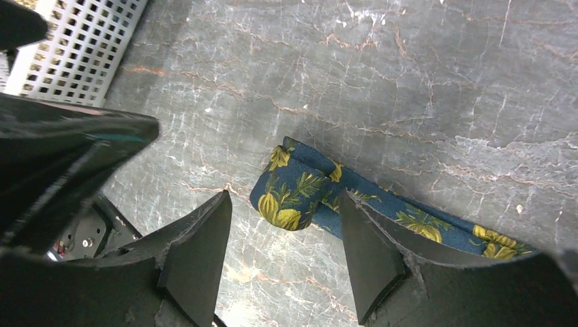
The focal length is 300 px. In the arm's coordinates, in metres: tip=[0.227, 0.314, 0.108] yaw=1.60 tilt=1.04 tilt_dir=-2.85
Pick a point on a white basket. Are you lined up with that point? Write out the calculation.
White basket: at (65, 67)
Spot straight below the gripper: (310, 196)
Offset right in the picture ≈ -0.254 m
Offset up in the picture ≈ 0.126 m
Picture right, in the arm's axes = (cos(yaw), sin(yaw)) = (cos(1.60), sin(1.60)) = (-0.029, 1.000)
Picture up, in the arm's axes = (-sin(yaw), cos(yaw)) = (-1.000, -0.029)
Move = offset right × picture right + offset up × picture up = -0.254 × (-0.029, 1.000) + 0.126 × (-1.000, -0.029) = (-0.119, -0.258) m
Target = tip + move = (0.227, 0.314) + (-0.119, -0.258) = (0.108, 0.056) m
Distance to move = √((-0.119)² + (-0.258)²) = 0.284 m
Lined up (within 0.02 m)? 0.284 ≥ 0.02, so no
